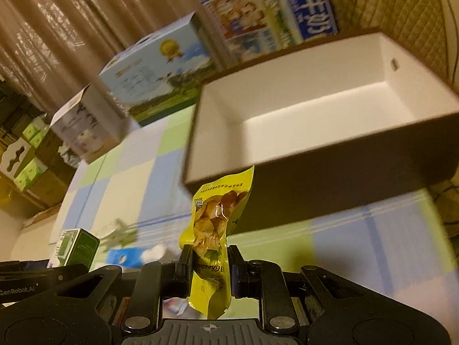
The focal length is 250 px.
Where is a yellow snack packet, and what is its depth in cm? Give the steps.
Pixel: (218, 203)
Edge pixels: (197, 310), (221, 177)
Size in the image = √((221 − 197)² + (310 − 177)²) = 135 px
True size ≈ 7.4 cm
Distance = focal length × true size ÷ size in the image = 250 × 7.4 ÷ 135 = 13.7 cm
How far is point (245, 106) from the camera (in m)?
0.441
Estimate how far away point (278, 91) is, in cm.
40.7
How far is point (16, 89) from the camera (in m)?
1.483
